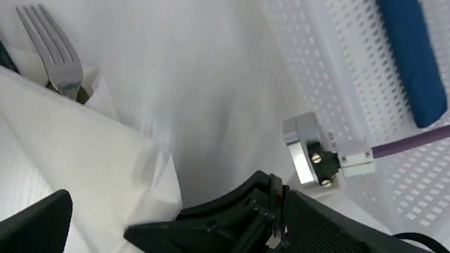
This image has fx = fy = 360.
- Mirror this picture across its vertical midline: is the utensils located at (63, 66) now left or right of centre?
- right
- Left or right: which direction should I push the tray located at (322, 54) to close its gap with the photo's centre line?
- left
